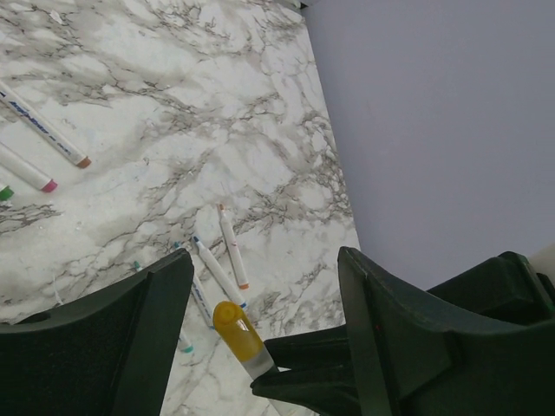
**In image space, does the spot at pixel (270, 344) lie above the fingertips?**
Nope.

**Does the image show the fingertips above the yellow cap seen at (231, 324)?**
Yep.

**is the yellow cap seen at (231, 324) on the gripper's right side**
Nope.

